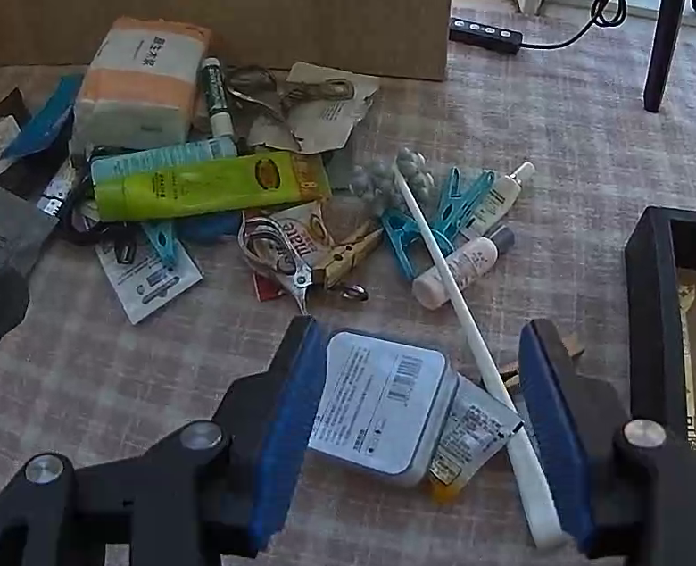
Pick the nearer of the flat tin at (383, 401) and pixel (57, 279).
the flat tin at (383, 401)

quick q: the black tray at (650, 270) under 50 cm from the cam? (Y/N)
Y

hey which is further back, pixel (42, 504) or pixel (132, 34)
pixel (132, 34)

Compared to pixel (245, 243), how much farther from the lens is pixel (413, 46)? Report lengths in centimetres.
6.2 cm

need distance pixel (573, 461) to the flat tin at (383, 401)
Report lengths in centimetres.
17.9 cm

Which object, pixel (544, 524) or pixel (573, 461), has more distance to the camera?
pixel (544, 524)

